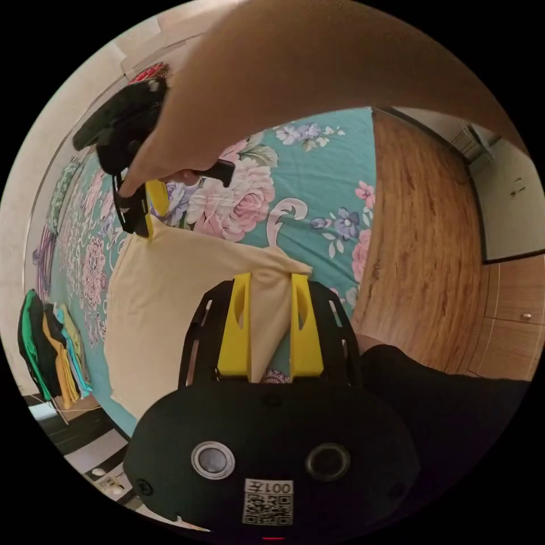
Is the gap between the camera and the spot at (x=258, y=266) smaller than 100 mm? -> Nope
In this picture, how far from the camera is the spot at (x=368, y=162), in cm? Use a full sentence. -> Along the camera's viewing axis, the spot at (x=368, y=162) is 21.5 cm out.
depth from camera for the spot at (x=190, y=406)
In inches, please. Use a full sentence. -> In this image, the depth of the spot at (x=190, y=406) is roughly 1.6 in.
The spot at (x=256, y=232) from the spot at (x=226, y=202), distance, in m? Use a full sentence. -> Measured in 3D, the distance from the spot at (x=256, y=232) to the spot at (x=226, y=202) is 0.081 m.
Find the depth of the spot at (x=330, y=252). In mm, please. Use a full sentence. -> In camera coordinates, the spot at (x=330, y=252) has a depth of 214 mm.
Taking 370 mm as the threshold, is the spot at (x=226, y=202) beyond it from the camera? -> Nope
